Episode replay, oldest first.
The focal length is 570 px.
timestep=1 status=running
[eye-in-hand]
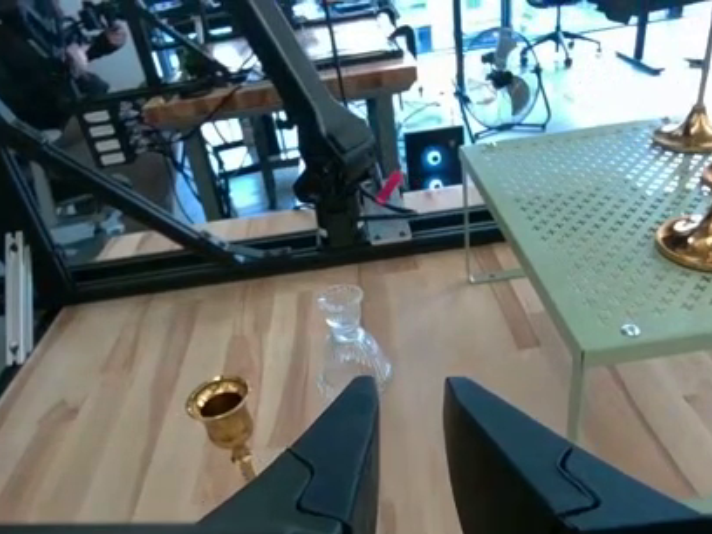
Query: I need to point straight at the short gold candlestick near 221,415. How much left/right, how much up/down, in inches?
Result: 3.2 inches to the left and 3.5 inches down.
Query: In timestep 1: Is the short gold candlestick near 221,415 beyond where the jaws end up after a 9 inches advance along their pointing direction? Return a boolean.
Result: false
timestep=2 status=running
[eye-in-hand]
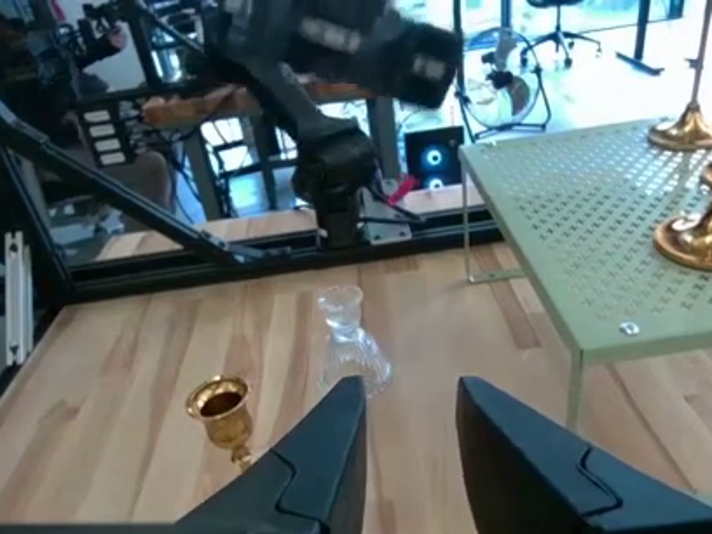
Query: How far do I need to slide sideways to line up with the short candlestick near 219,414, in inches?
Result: Should be 3.3 inches to the left.
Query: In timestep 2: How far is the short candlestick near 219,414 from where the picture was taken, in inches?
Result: Somewhere near 10.9 inches.
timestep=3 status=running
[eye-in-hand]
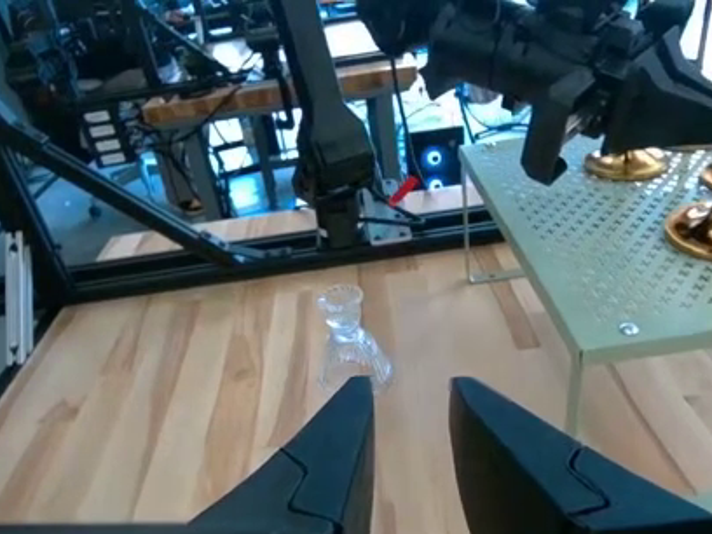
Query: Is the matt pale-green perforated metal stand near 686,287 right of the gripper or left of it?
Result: I'm going with right.
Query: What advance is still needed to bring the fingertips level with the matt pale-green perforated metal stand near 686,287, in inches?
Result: About 8.3 inches, forward only.
